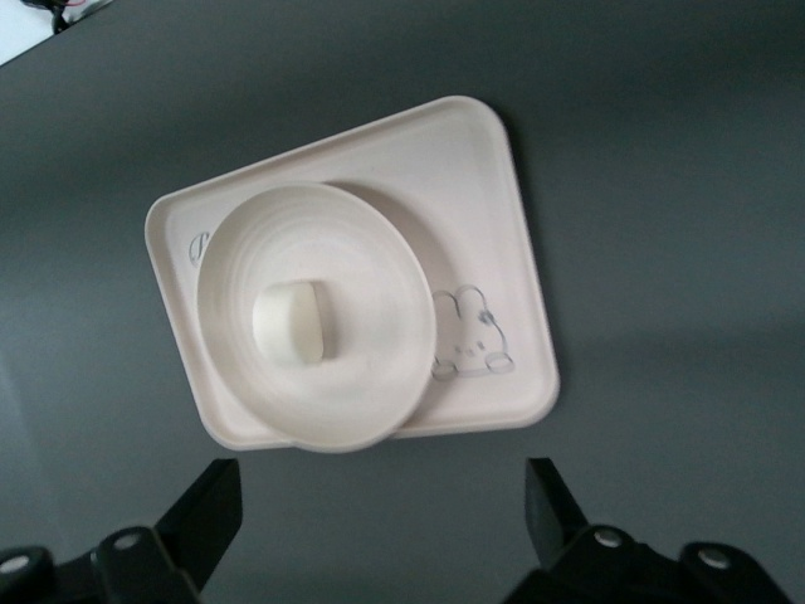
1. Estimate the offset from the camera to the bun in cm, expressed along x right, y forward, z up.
(-8.5, 36.7, -1.4)
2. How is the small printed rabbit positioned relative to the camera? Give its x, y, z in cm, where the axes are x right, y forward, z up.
(4.5, 33.2, -2.3)
